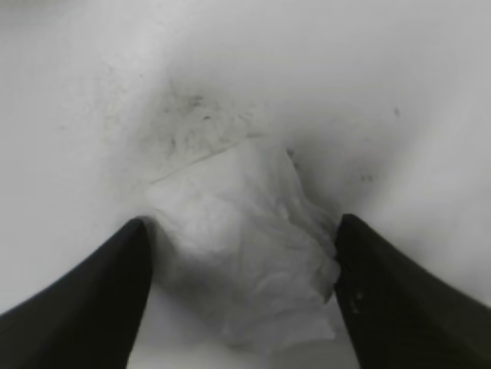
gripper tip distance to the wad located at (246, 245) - 2cm
